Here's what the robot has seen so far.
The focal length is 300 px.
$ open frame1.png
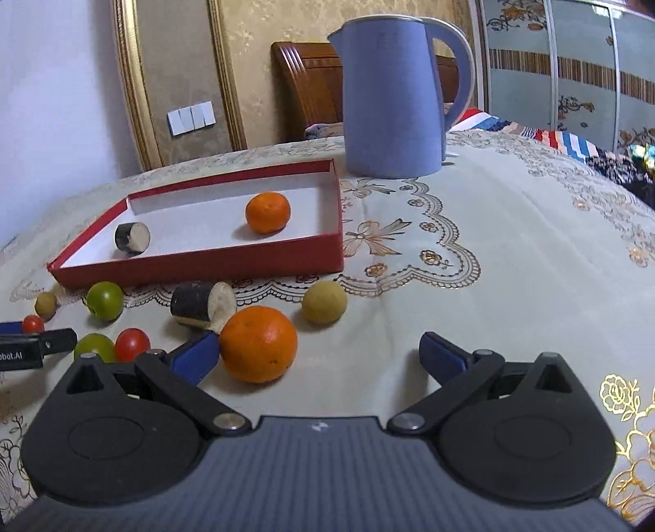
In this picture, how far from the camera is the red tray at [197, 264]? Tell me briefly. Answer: The red tray at [197, 264] sits about 23.1 cm away.
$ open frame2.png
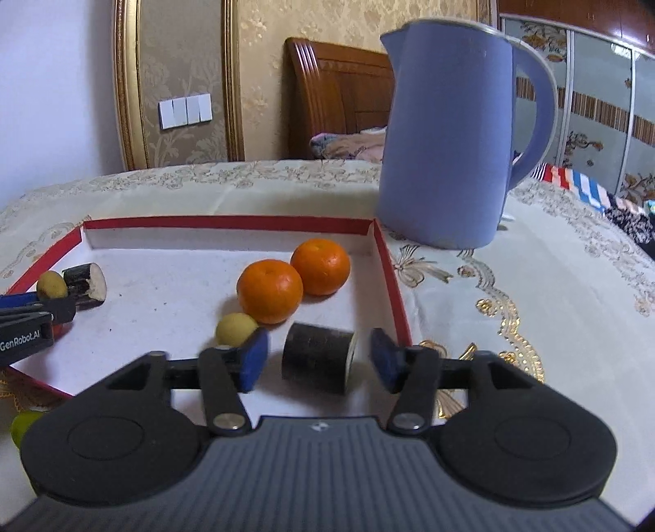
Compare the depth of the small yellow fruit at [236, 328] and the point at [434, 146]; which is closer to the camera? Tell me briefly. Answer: The small yellow fruit at [236, 328] is nearer the lens.
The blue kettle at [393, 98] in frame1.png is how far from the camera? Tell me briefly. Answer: About 35.4 cm from the camera.
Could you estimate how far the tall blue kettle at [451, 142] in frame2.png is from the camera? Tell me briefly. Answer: Maybe 25.4 cm.
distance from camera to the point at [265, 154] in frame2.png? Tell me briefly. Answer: Its depth is about 113.3 cm.
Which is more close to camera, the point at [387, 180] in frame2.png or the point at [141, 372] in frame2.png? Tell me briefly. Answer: It's the point at [141, 372] in frame2.png.
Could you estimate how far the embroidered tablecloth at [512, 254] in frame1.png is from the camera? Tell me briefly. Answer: The camera is 22.5 cm from the embroidered tablecloth at [512, 254] in frame1.png.
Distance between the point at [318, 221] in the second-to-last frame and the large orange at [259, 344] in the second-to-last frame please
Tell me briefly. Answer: Close to 18.6 cm.
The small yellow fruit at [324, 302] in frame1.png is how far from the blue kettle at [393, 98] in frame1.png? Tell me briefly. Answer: My estimate is 30.7 cm.
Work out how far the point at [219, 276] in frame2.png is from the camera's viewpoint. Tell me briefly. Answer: It's about 24.7 cm away.
